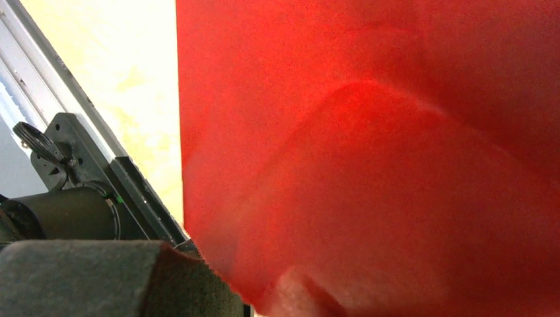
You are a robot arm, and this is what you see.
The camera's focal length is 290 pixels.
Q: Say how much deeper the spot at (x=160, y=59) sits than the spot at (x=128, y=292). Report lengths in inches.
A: 7.6 in.
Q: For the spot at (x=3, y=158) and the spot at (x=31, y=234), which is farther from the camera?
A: The spot at (x=3, y=158).
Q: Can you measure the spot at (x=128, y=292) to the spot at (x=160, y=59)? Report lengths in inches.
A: 9.0 in.
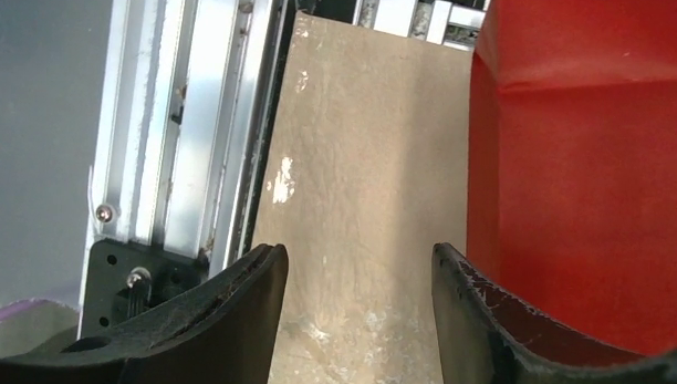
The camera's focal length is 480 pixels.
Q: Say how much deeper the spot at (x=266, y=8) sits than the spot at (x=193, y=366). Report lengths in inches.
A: 6.7 in.
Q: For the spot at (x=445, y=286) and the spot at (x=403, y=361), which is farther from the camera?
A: The spot at (x=403, y=361).
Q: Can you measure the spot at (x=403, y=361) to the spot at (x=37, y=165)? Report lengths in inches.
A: 9.5 in.
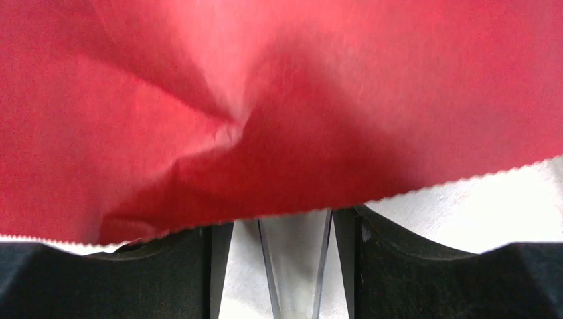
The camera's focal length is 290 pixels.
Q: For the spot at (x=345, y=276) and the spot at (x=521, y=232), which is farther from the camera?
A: The spot at (x=521, y=232).
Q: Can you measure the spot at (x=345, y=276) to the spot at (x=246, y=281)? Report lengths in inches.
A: 2.7 in.
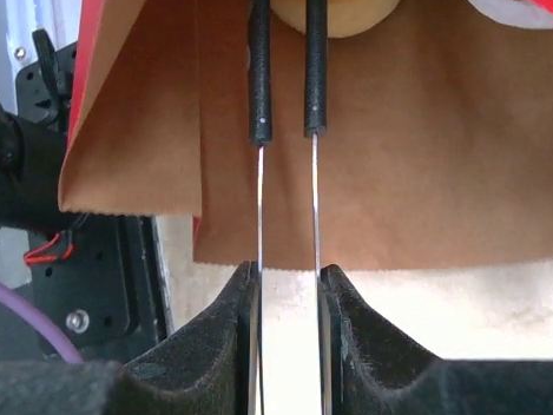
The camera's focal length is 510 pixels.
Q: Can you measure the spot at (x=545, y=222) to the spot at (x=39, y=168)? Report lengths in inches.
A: 9.8 in.
